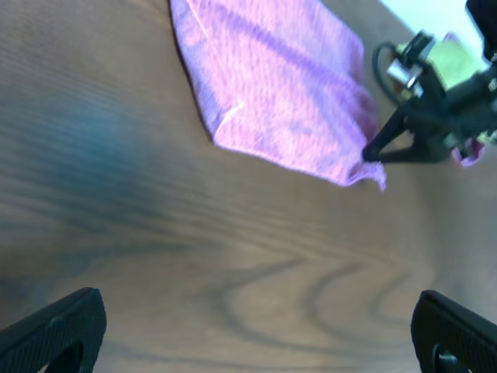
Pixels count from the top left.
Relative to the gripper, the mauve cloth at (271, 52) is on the right.
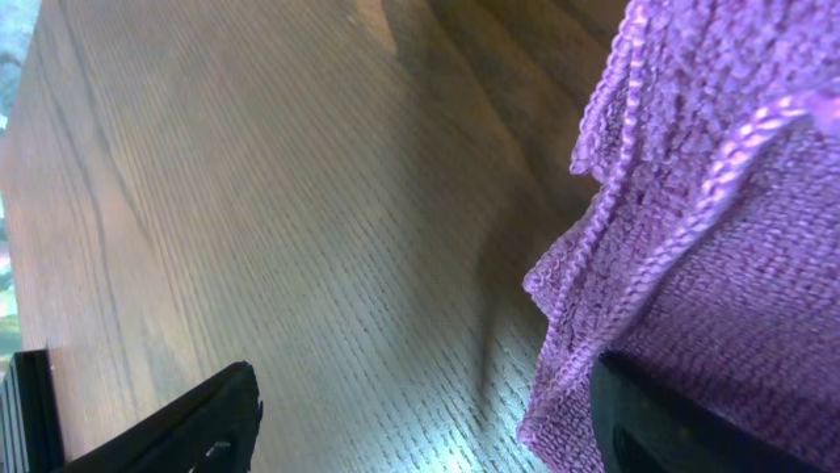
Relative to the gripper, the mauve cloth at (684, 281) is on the right.
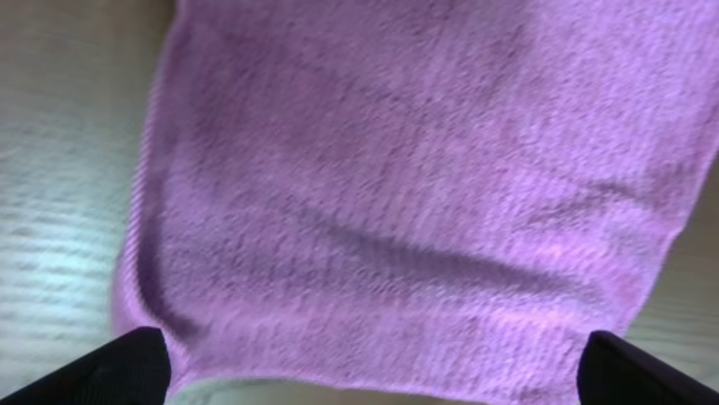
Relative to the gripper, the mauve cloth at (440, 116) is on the right.
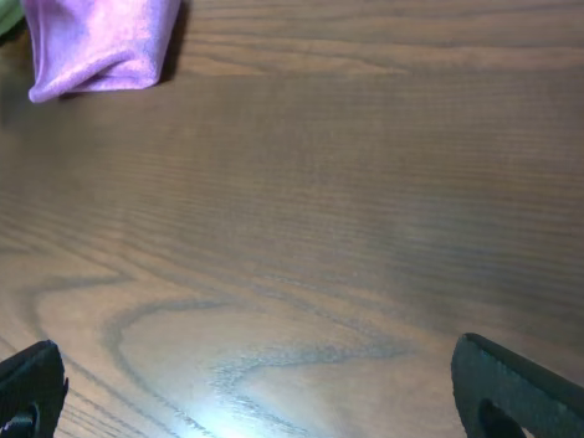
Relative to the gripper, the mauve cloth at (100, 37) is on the left.
